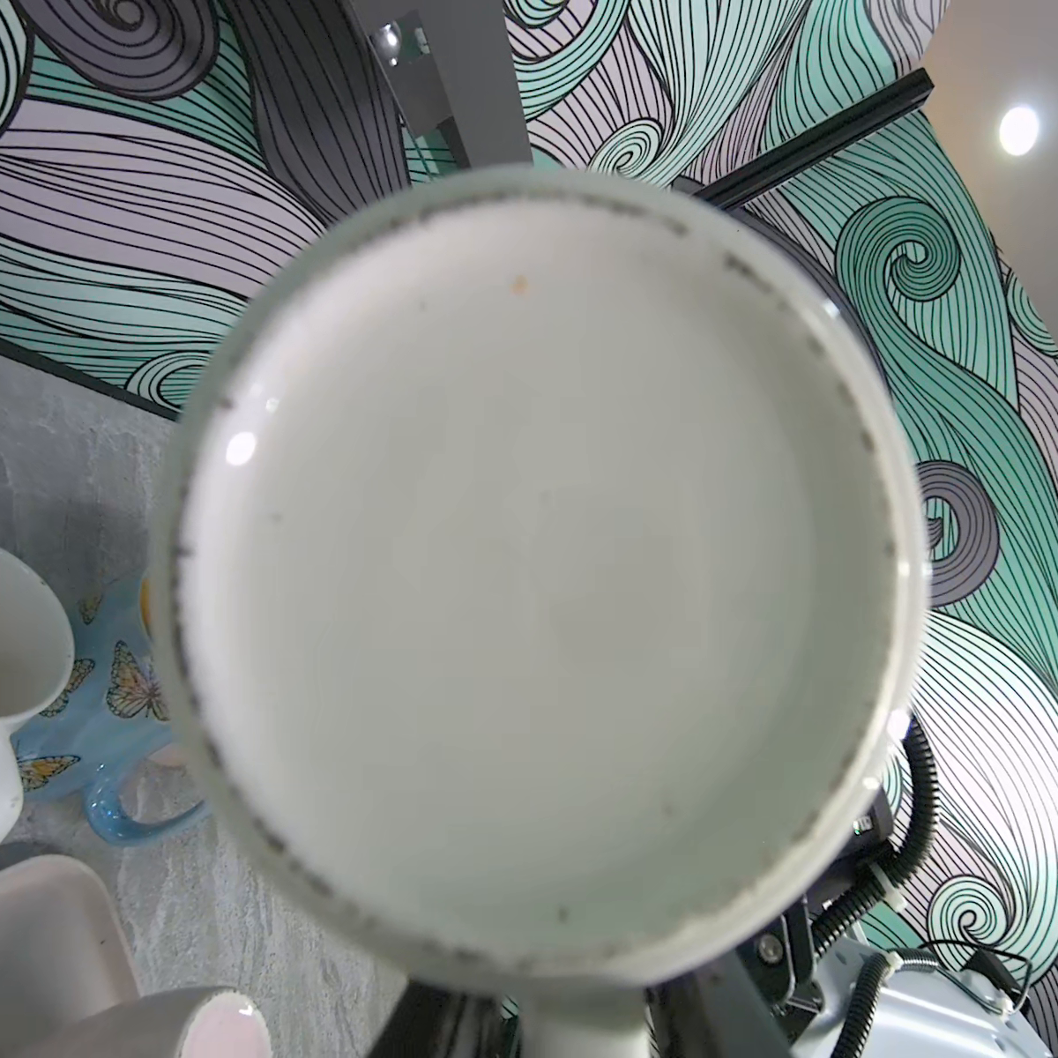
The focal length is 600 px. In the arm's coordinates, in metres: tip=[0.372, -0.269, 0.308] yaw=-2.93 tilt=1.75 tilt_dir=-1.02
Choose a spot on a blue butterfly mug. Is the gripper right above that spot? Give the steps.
Blue butterfly mug: at (101, 729)
Spot straight below the gripper: left of the image
Error right in the image ≈ -0.071 m (measured in the arm's xy plane; from this camera angle, the point appears right of the landing spot)
Error up in the image ≈ 0.200 m
Image right, in the arm's axes = (cos(yaw), sin(yaw)) = (cos(-2.93), sin(-2.93)) = (-0.978, -0.210)
Image up, in the arm's axes = (-sin(yaw), cos(yaw)) = (0.210, -0.978)
Move = error right × image right + error up × image up = -0.071 × (-0.978, -0.210) + 0.200 × (0.210, -0.978) = (0.111, -0.181) m
Target = tip + move = (0.372, -0.269) + (0.111, -0.181) = (0.483, -0.450) m
Distance to move = √(0.111² + (-0.181)²) = 0.212 m
Lined up (within 0.02 m)? 0.212 ≥ 0.02, so no
